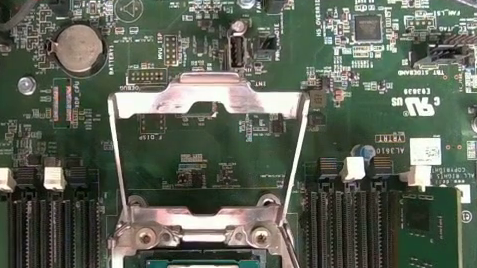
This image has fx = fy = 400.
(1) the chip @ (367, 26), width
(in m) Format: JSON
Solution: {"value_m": 0.011}
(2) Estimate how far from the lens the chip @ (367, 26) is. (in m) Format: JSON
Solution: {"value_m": 0.168}
